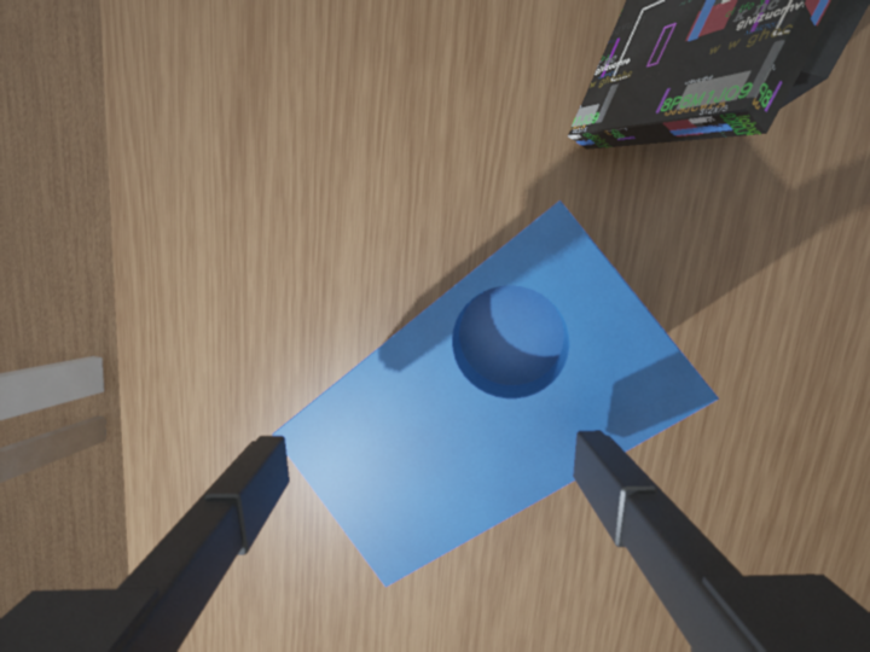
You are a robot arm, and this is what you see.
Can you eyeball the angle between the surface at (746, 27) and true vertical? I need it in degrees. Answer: 39
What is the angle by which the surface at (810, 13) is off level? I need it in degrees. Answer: 39
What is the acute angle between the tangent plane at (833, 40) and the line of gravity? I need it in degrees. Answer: 90
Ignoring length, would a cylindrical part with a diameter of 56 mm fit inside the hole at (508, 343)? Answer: No
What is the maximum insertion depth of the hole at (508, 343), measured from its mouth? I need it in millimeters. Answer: 15
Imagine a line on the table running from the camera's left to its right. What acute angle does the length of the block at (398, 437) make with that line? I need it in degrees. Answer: 39
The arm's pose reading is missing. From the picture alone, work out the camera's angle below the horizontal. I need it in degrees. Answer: 75
